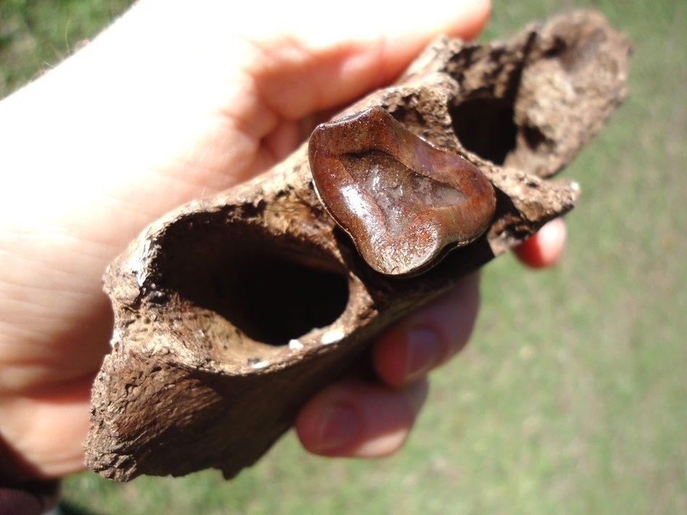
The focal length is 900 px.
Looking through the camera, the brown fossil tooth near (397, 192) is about 152 mm away.
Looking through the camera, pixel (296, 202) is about 164 mm away.
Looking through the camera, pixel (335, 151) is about 152 mm away.
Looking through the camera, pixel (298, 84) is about 208 mm away.
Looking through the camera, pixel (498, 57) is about 199 mm away.
